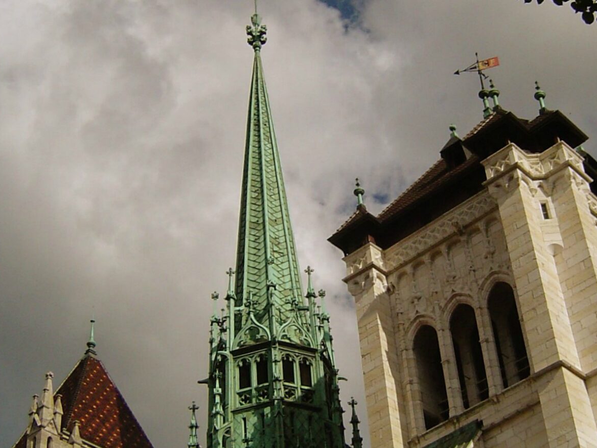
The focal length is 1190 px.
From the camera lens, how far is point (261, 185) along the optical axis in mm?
32005

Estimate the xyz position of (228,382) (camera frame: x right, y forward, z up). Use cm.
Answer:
(-159, 2696, -359)

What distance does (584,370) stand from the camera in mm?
22545

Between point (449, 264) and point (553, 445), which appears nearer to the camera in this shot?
point (553, 445)

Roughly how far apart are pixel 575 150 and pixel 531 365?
645 centimetres

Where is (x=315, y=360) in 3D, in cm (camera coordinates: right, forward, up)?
(39, 2755, -317)

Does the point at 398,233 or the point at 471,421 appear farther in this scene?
the point at 398,233

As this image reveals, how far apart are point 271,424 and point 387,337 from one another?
3.20 m

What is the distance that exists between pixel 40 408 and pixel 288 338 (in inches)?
239

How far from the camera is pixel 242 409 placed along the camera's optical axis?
26.4 meters

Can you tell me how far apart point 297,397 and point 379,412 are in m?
2.32

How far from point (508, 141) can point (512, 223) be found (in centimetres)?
223

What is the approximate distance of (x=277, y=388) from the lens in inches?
1035

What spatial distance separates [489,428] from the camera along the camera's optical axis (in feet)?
75.9

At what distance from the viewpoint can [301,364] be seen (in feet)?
89.6

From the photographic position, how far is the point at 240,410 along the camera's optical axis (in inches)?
1038

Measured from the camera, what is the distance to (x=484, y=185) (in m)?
26.3

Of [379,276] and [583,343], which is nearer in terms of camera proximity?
[583,343]

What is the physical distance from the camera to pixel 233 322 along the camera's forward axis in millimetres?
28258

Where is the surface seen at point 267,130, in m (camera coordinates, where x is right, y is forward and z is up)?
(-0.89, 34.35, 2.69)

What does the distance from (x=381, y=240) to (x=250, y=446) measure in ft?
20.5
